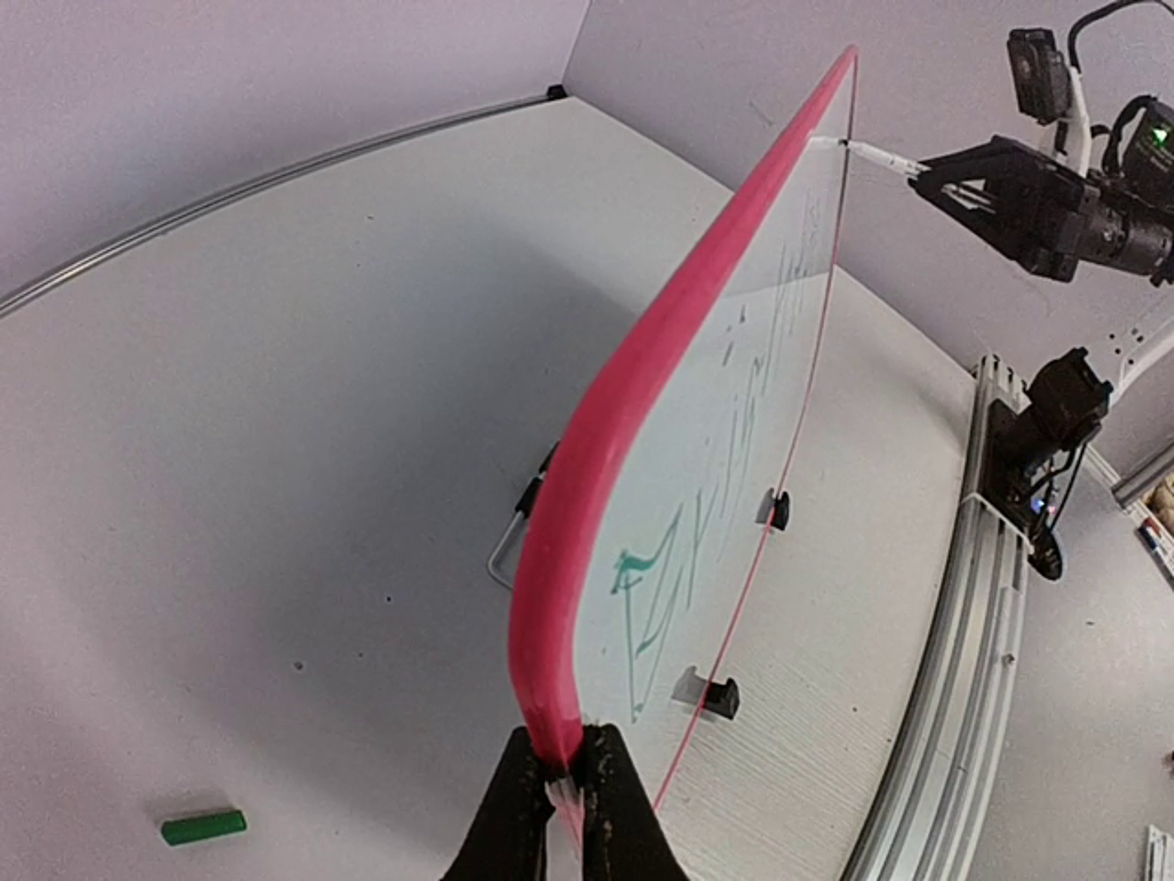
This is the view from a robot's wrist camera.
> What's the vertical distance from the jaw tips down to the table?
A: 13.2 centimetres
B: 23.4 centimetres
B
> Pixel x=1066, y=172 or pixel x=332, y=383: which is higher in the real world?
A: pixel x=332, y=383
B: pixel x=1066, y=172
B
